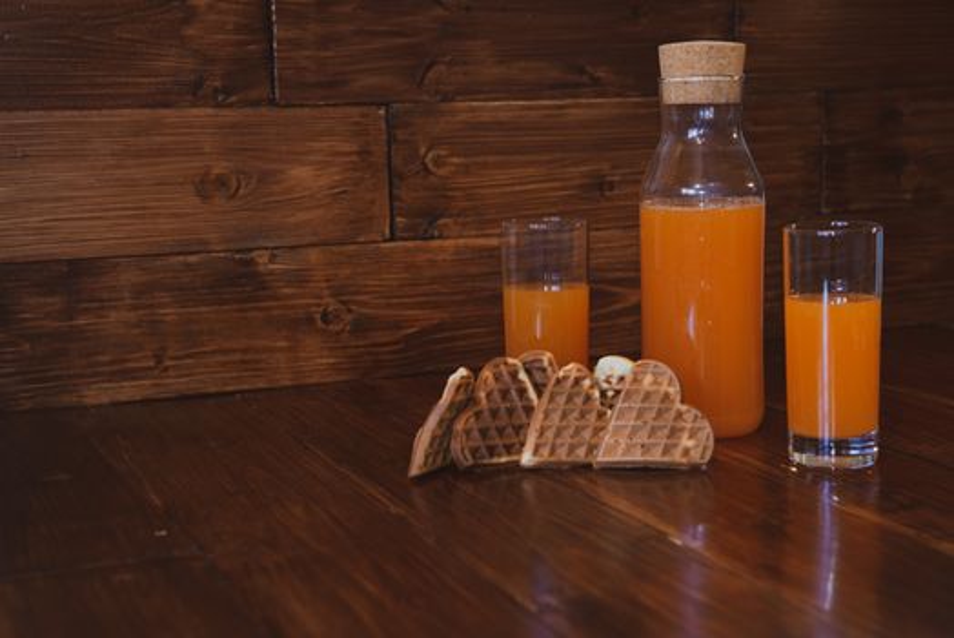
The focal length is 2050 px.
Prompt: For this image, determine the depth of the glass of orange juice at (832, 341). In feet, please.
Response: 5

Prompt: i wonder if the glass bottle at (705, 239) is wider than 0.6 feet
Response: No

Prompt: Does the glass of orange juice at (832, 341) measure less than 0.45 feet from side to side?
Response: Yes

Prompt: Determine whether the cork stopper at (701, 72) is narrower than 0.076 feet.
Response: No

